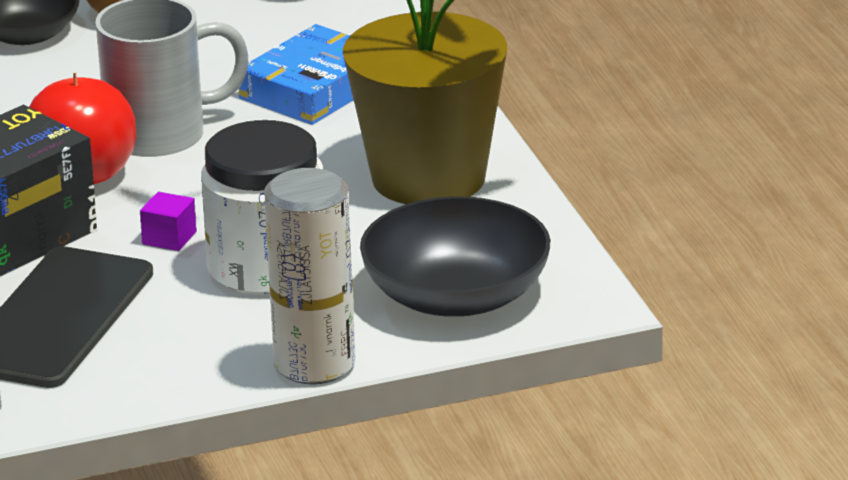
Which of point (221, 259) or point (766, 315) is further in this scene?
point (766, 315)

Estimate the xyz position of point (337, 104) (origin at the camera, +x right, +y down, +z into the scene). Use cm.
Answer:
(-6.3, -9.8, 279.1)

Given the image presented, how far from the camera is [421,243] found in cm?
259.7

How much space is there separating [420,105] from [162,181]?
212 mm

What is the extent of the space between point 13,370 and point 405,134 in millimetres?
331

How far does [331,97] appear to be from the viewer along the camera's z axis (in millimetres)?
2783

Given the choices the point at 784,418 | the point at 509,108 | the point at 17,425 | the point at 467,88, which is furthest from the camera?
the point at 509,108

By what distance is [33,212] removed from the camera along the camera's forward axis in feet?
8.537

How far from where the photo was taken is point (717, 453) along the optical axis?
3.668 m

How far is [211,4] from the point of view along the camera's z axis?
2948 mm

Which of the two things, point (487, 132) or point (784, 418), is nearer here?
point (487, 132)

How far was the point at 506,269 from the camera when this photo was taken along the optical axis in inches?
101.53

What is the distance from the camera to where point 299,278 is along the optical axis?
2.430 metres

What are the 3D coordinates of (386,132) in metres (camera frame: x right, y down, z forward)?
(-0.026, -0.074, 2.638)

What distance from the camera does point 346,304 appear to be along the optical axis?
8.050ft

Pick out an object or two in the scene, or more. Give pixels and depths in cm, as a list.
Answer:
- box (301, 76): 278.6 cm
- cube (168, 221): 261.4 cm

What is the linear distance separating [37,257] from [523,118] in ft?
5.532

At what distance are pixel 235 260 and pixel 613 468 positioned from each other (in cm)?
115.4
